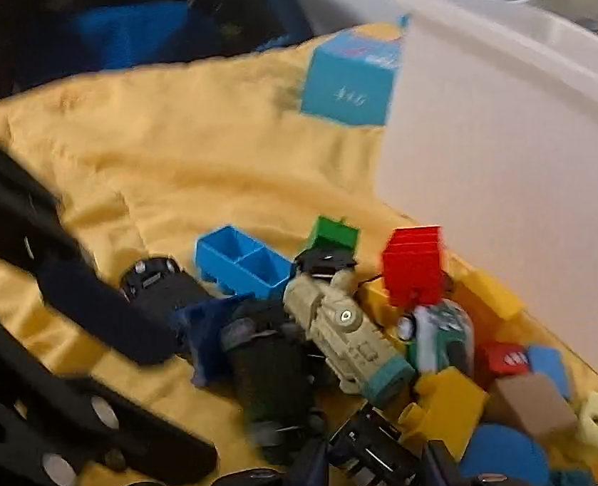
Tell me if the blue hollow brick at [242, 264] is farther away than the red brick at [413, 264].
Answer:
yes
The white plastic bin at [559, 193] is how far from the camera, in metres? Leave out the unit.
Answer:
0.237
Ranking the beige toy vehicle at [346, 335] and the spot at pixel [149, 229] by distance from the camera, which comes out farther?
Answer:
spot at pixel [149, 229]
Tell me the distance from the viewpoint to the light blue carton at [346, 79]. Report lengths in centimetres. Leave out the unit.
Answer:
42.5
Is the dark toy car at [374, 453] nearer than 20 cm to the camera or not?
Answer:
yes
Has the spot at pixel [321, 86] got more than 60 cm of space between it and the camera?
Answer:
no
